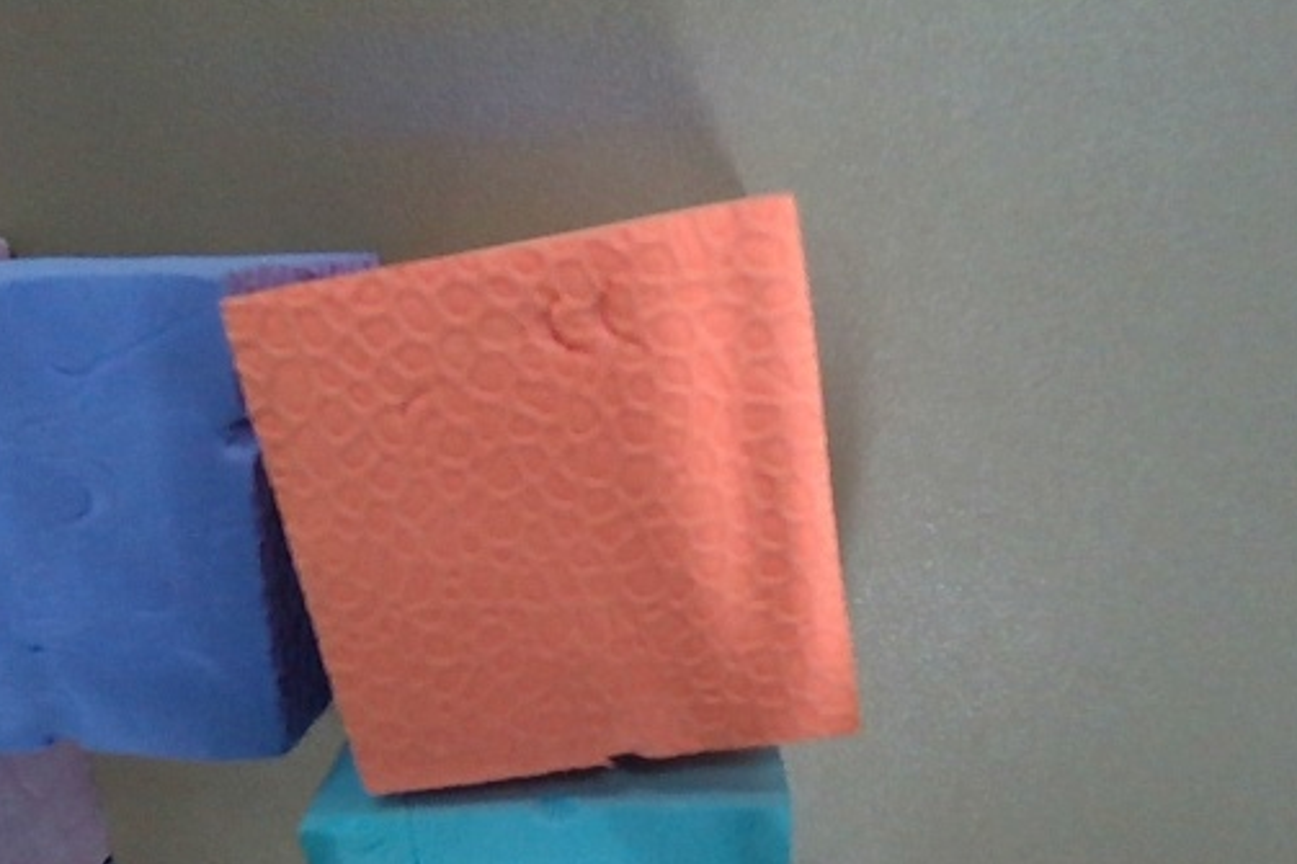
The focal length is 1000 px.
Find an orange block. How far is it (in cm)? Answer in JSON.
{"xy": [547, 450], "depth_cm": 10.4}
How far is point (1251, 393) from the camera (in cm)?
15.7
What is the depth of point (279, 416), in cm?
10.5
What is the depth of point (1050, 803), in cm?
18.2
